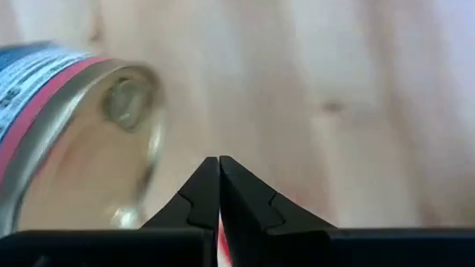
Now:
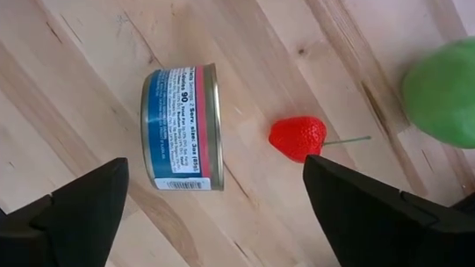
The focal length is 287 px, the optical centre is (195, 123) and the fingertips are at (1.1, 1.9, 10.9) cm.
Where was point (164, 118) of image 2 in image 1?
out of view
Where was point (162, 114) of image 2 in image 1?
out of view
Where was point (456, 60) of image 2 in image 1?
out of view
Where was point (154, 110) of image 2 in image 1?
out of view
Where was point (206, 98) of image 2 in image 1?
[40, 116]
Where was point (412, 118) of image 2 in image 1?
out of view
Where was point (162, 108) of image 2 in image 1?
out of view
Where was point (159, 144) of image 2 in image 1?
out of view
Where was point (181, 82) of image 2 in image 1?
[32, 69]
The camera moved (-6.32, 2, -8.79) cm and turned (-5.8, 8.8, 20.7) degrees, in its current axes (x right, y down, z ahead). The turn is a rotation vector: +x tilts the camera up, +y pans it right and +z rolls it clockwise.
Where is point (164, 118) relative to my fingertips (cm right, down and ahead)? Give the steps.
Same point in image 1: out of view, so can't triangulate
Depth ≈ 15.8 cm
Right of the camera = (x - centre x) * depth / focal length = (164 - 195) * 15.8 / 287 = -1.7 cm
Down from the camera = (y - centre y) * depth / focal length = (118 - 123) * 15.8 / 287 = -0.3 cm
From the fingertips = (right, down, depth) - fingertips = (-1.7, -0.3, 15.8) - (1.1, 1.9, 10.9) = (-2.8, -2.2, 4.9) cm
Between the fingers? no
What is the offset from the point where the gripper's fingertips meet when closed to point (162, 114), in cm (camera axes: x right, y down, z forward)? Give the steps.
Same point in image 1: out of view, so can't triangulate
Depth ≈ 15.9 cm
Right of the camera = (x - centre x) * depth / focal length = (162 - 195) * 15.9 / 287 = -1.8 cm
Down from the camera = (y - centre y) * depth / focal length = (114 - 123) * 15.9 / 287 = -0.5 cm
From the fingertips = (right, down, depth) - fingertips = (-1.8, -0.5, 15.9) - (1.1, 1.9, 10.9) = (-2.9, -2.4, 5.0) cm
Between the fingers? no
